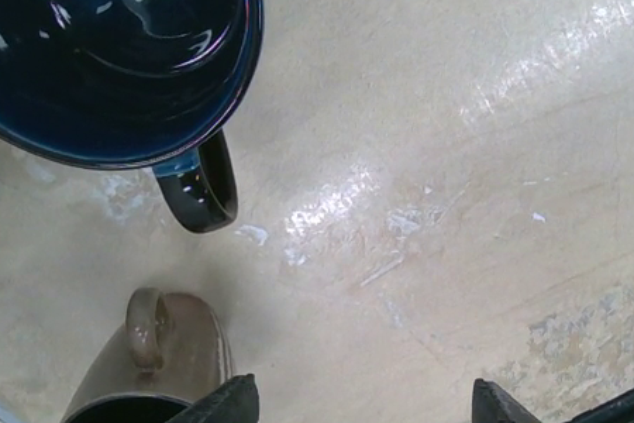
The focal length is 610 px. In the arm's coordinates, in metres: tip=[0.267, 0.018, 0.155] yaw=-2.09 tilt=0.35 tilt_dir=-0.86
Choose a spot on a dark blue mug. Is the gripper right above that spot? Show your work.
Dark blue mug: at (86, 47)
Where the gripper would land: (337, 185)
Offset right in the picture: about -0.092 m
Offset up in the picture: about 0.062 m
Picture right, in the arm's axes = (cos(yaw), sin(yaw)) = (cos(-2.09), sin(-2.09)) = (-0.496, -0.868)
Picture up, in the arm's axes = (-sin(yaw), cos(yaw)) = (0.868, -0.496)
Move = offset right * picture right + offset up * picture up = -0.092 * (-0.496, -0.868) + 0.062 * (0.868, -0.496) = (0.099, 0.049) m
Target = tip + move = (0.267, 0.018) + (0.099, 0.049) = (0.366, 0.067) m
Distance to move = sqrt(0.099^2 + 0.049^2) = 0.110 m
Lined up (within 0.02 m)? 0.110 >= 0.02, so no
